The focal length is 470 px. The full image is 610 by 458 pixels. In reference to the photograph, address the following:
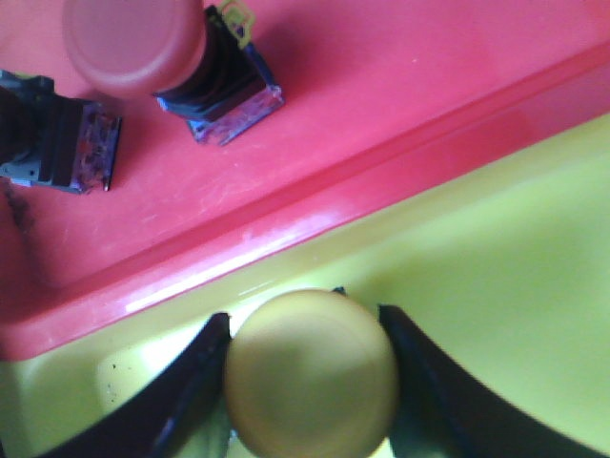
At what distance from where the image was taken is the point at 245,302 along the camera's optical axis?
0.630 feet

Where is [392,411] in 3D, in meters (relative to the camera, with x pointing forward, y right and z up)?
(0.091, 0.017, -0.037)

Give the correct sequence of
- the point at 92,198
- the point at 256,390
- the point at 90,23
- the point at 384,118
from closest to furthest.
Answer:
the point at 256,390 < the point at 90,23 < the point at 384,118 < the point at 92,198

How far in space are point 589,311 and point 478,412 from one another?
0.124m

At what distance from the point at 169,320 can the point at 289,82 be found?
0.355 ft

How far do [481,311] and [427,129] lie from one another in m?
0.070

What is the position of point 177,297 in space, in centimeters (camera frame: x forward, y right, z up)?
(18.1, -4.8, -3.0)

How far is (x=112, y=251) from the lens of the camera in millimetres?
205

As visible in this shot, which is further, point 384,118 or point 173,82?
point 384,118

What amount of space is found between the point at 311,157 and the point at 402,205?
0.041m

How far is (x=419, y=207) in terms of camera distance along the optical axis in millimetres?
175

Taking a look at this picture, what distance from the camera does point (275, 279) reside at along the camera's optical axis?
18.6cm

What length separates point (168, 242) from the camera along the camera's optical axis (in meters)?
0.196

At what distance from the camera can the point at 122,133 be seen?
20.4 cm

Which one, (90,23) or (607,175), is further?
(607,175)

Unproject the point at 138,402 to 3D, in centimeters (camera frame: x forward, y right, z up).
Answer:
(7.6, -2.6, -3.0)

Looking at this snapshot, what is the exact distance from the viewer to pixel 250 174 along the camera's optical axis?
19.3 centimetres

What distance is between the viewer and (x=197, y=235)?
0.182 meters

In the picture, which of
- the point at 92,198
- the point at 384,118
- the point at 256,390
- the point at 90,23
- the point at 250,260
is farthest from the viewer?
the point at 92,198

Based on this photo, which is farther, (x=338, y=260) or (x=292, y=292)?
(x=338, y=260)

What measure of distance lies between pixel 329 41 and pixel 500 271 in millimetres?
110

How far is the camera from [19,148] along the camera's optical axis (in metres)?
0.159

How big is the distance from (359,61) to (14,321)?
16.7 centimetres
